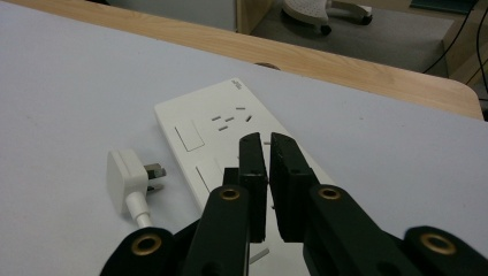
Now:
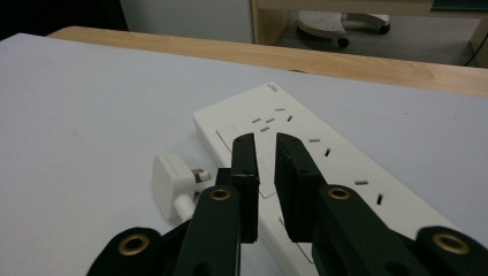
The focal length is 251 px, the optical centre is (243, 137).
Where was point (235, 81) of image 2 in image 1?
[203, 71]
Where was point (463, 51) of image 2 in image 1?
[435, 49]
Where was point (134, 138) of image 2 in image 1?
[92, 126]
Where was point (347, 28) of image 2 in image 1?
[330, 15]
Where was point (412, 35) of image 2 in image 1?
[392, 28]
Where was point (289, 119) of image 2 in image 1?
[248, 119]
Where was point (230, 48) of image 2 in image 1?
[204, 34]
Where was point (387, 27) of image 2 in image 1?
[369, 17]
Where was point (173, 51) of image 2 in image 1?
[143, 31]
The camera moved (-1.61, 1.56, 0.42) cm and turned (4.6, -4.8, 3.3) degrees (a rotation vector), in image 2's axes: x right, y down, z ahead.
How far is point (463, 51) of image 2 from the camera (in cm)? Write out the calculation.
Match in image 1: (435, 49)
Lens distortion: small
With the camera's turn undone = (435, 49) rotated by (-4.6, 4.8, -3.3) degrees = (459, 54)
Parallax in x = 459 - 463 = -4 px, too small to triangulate
Depth ≈ 146.4 cm
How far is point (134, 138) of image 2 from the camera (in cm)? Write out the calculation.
Match in image 1: (92, 126)
Lens distortion: small
With the camera's turn undone = (92, 126) rotated by (-4.6, 4.8, -3.3) degrees = (119, 154)
Parallax in y = 154 - 138 = 16 px
Pixels from centre = 154 - 137 = 17 px
Depth = (focal length * move down - pixels from centre * move ahead) / parallax = (251 * 1.56 - 17 * 0.42) / 16 = (391.56 - 7.14) / 16 = 384.42 / 16 = 24.0 cm
